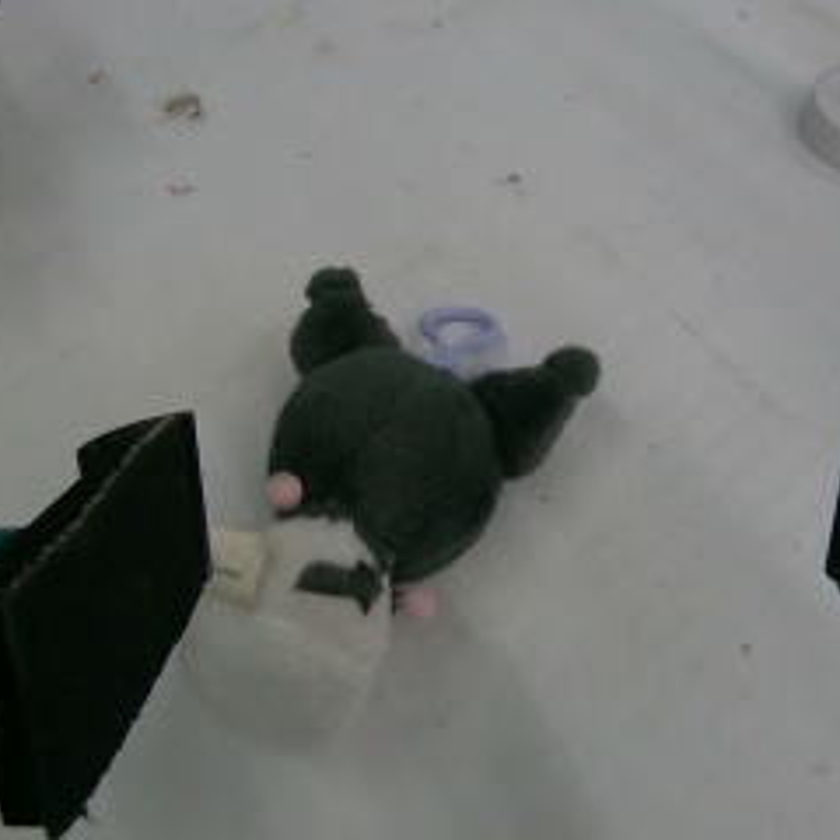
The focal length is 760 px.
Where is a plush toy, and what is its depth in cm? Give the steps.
Position in the image: (404, 442)
Edge pixels: (299, 741), (439, 367)
Apparent span = √((439 - 299)² + (741 - 367)²) = 399 px
Actual span ≈ 9.5 cm
Depth = focal length · actual span / apparent span = 760 · 9.5 / 399 = 18.1 cm
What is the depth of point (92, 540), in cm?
7.5
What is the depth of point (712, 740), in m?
0.192
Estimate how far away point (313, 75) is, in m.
0.345
